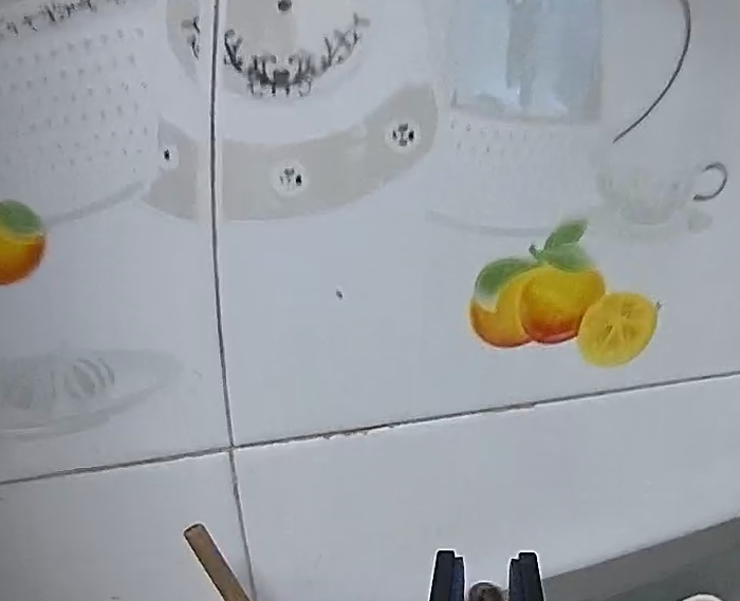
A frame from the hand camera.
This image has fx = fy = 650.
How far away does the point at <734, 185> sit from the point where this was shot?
28.2 cm

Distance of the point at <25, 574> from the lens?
23.5 cm

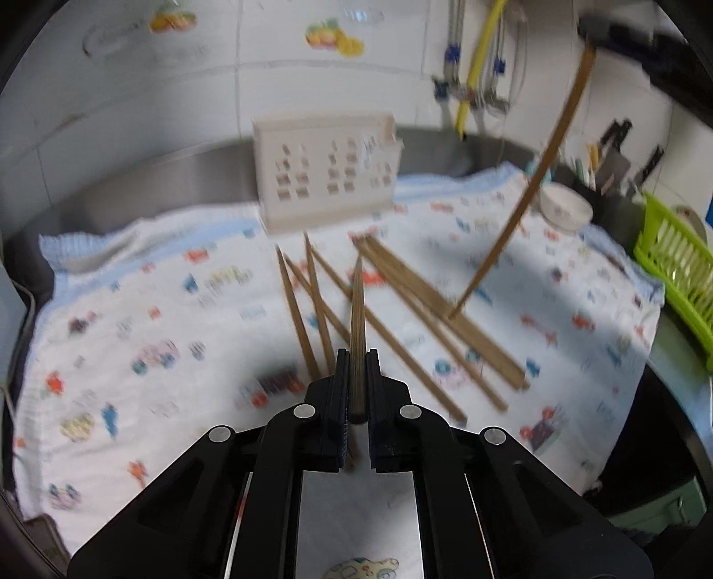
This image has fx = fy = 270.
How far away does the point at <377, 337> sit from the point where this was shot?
22.7 cm

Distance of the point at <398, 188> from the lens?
47.2 cm

